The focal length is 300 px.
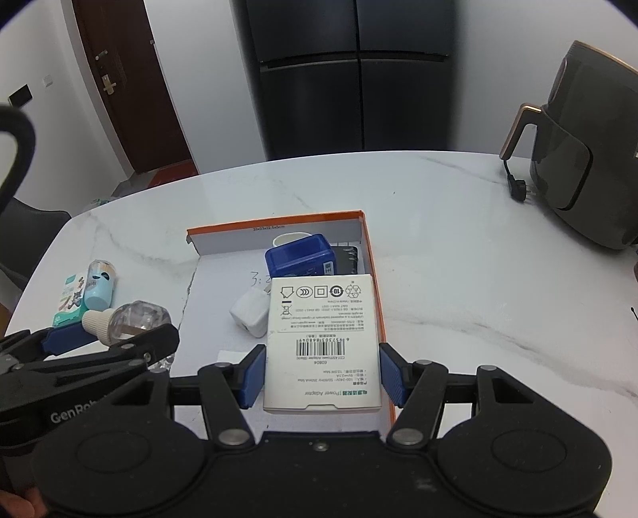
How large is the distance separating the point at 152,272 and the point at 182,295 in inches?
3.24

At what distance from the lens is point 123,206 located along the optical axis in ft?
1.750

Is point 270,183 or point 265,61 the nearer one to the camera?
point 270,183

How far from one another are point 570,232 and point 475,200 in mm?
182

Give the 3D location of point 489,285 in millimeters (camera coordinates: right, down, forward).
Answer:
(202, 6, 317)

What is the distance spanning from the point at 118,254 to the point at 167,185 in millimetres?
199

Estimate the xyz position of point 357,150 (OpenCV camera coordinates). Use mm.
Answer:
(171, -603, 1292)

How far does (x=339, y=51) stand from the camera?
36.49 inches

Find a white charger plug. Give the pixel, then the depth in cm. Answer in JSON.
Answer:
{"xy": [251, 313], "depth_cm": 29.4}

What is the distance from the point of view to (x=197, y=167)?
1278 millimetres

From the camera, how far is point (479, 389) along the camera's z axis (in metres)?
0.074

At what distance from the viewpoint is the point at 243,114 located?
1099 mm

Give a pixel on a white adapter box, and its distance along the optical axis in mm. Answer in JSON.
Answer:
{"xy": [323, 339], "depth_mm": 136}

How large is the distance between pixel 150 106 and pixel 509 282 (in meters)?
2.455

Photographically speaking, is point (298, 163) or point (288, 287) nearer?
point (288, 287)

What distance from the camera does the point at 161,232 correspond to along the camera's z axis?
448mm

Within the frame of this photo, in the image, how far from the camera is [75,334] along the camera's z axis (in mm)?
158

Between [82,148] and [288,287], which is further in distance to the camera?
[82,148]

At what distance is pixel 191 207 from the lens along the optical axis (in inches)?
18.90
